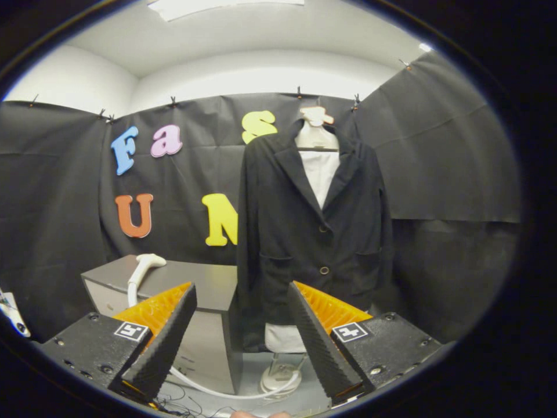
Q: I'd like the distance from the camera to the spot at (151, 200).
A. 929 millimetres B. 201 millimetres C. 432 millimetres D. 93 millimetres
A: A.
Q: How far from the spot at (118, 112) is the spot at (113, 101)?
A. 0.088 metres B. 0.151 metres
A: B.
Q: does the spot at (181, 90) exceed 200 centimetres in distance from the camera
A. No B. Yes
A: A.
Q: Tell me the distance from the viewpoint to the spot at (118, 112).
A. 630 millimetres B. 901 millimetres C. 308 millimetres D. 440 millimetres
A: B.
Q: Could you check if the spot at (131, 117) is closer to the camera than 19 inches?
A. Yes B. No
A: B.
